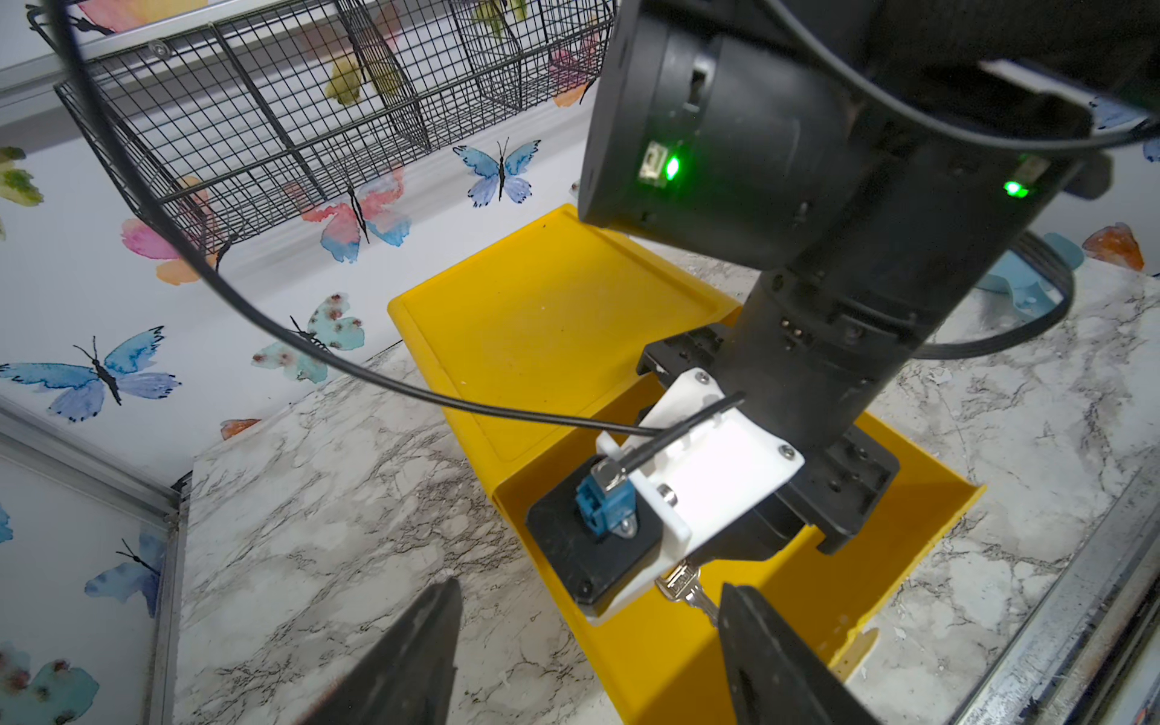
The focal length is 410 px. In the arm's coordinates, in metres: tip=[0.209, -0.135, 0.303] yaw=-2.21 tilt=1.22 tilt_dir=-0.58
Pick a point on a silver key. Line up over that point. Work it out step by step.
Silver key: pixel (683, 587)
Going straight down, the gripper lands at: (590, 606)
Gap right in the image ~ 0.026 m
Gap up in the image ~ 0.027 m
Image right, in the arm's axes = (cos(yaw), sin(yaw)) = (cos(-2.21), sin(-2.21)) = (-0.597, -0.803)
Image up, in the arm's axes = (-sin(yaw), cos(yaw)) = (0.803, -0.597)
Move = gap right * image right + gap up * image up = 0.026 * (-0.597, -0.803) + 0.027 * (0.803, -0.597) = (0.006, -0.037) m
New position = tip + move = (0.209, -0.135) + (0.006, -0.037) = (0.215, -0.172) m
Distance to move = sqrt(0.006**2 + (-0.037)**2) = 0.037 m
Lined up before moving (within 0.02 m)? 0.037 >= 0.02, so no
